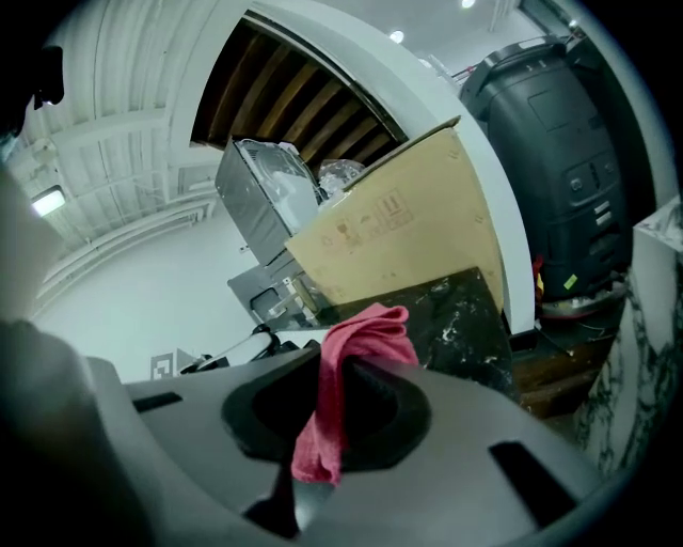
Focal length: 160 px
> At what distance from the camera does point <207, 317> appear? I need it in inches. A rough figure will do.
about 72 in
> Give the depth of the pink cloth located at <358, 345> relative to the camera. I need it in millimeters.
about 103 mm
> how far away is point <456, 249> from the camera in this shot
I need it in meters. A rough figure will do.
about 0.27 m
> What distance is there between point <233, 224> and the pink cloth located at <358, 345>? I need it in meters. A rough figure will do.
about 3.03 m
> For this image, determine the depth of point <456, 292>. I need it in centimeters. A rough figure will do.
about 25 cm
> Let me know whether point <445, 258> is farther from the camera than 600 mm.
no
